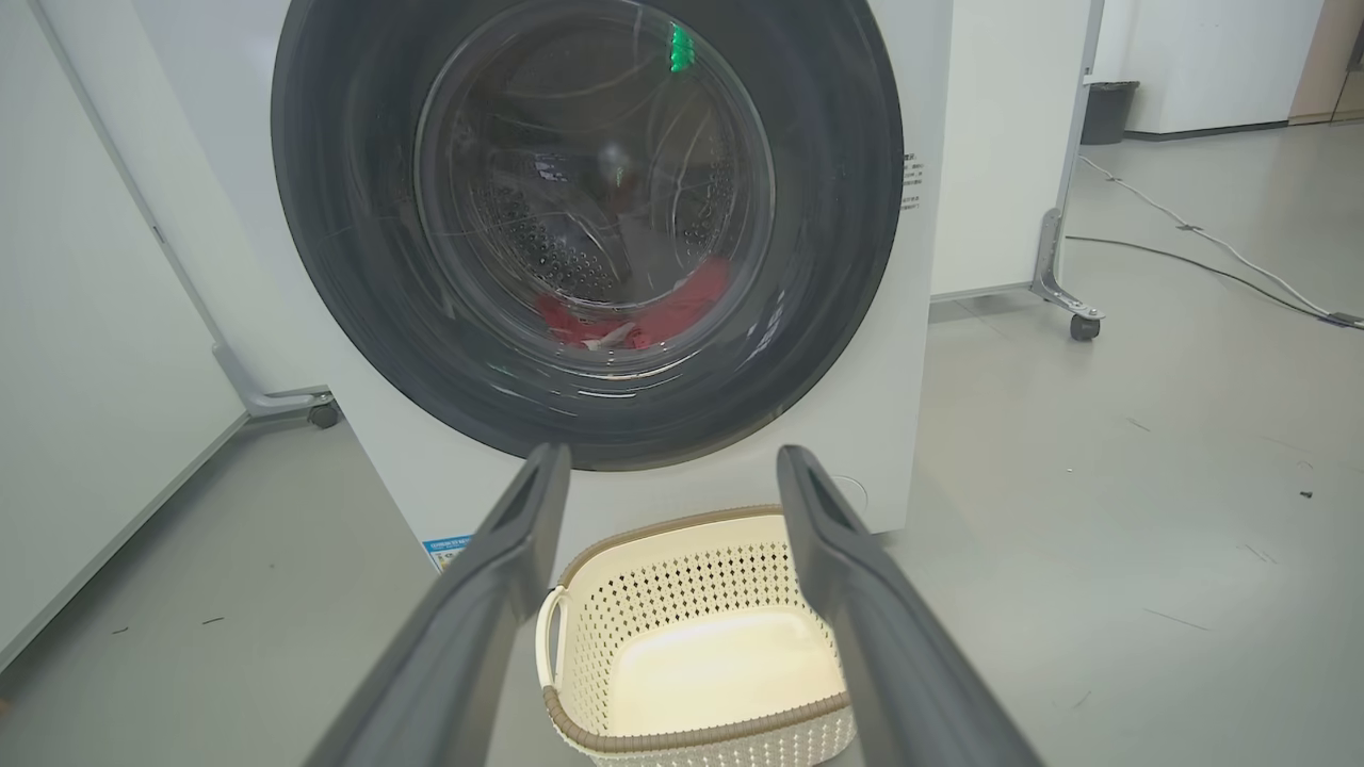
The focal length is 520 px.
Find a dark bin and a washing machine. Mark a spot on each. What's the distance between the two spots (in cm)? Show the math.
Dark bin: pixel (1110, 94), depth ≈ 234.0 cm
Washing machine: pixel (580, 198), depth ≈ 48.0 cm
Gap across the image ≈ 249.3 cm
Depth gap = 234.0 − 48.0 = 186.0 cm
Total distance = √(gap across the image² + depth gap²) = √(249.3² + 186.0²) = 311.0 cm
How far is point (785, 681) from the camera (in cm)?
54.0
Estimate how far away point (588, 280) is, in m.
0.520
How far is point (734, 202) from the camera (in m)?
0.465
